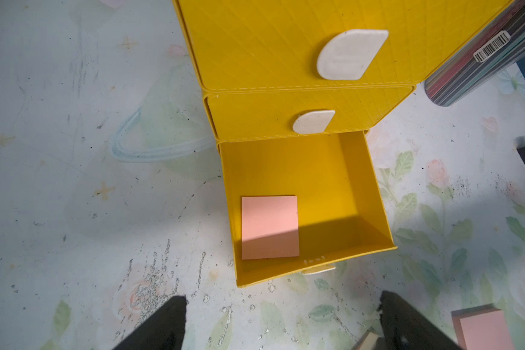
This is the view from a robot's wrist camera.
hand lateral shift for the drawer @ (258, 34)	0.5 inches to the left
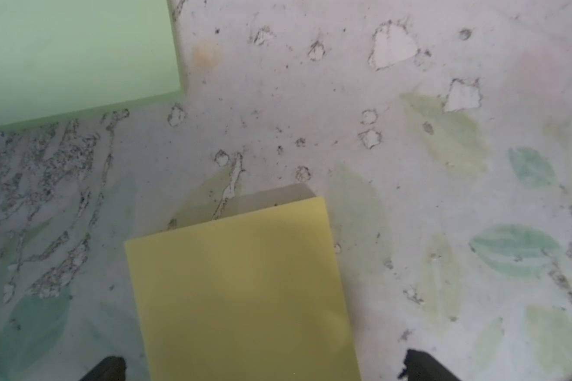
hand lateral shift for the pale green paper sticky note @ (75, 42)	3.0 inches to the left
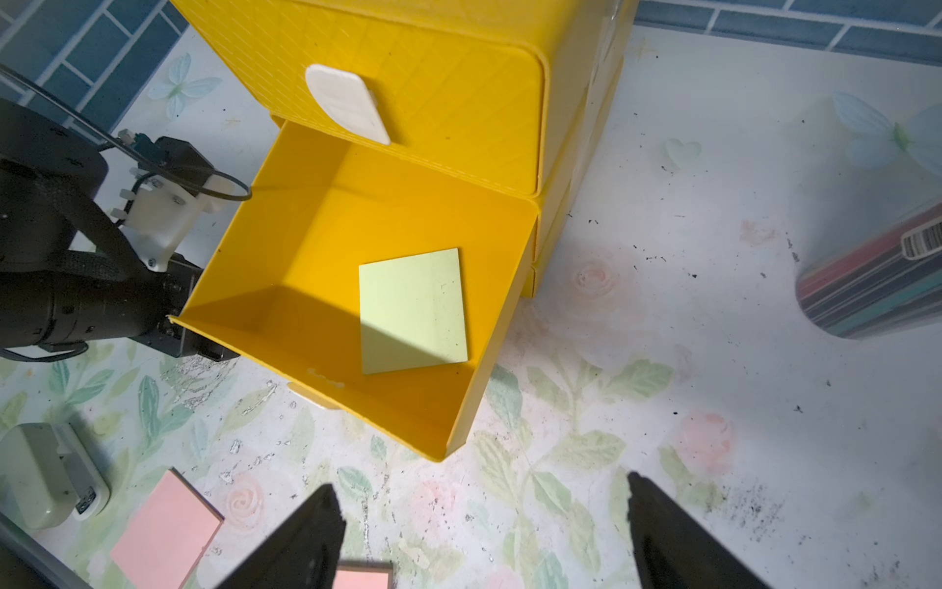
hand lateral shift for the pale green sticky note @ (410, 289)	1.9 inches to the left
